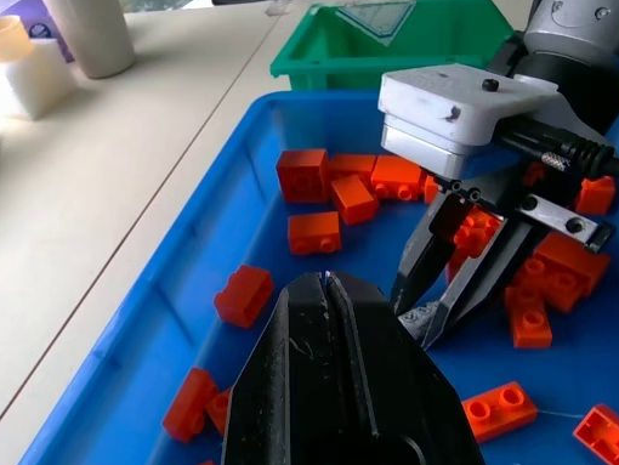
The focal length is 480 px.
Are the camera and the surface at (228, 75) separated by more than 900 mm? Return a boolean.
False
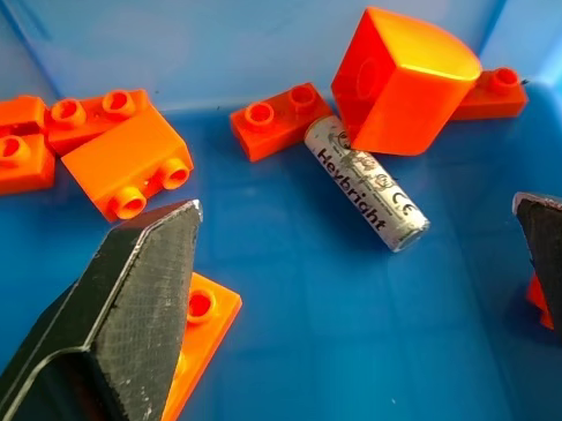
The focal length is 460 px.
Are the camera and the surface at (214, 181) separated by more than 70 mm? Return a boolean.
True
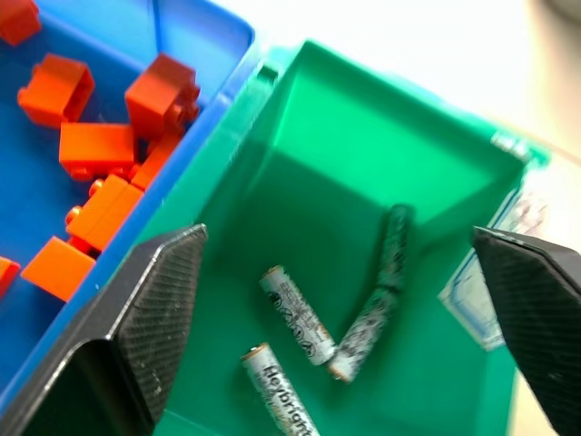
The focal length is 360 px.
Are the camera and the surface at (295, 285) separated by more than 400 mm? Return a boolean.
False
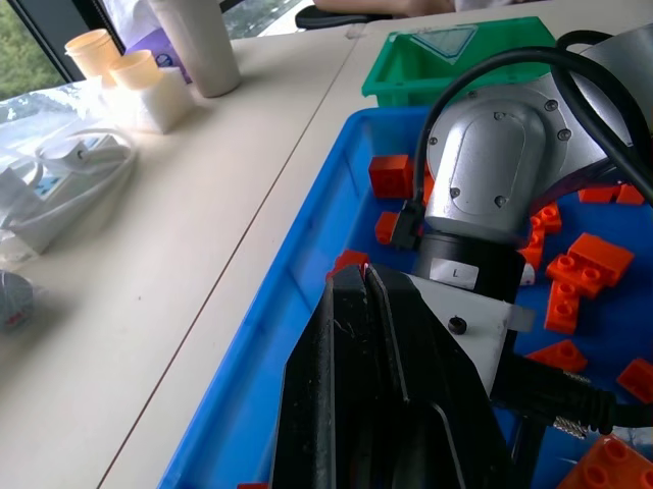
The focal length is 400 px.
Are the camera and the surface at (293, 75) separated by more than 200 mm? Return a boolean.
True
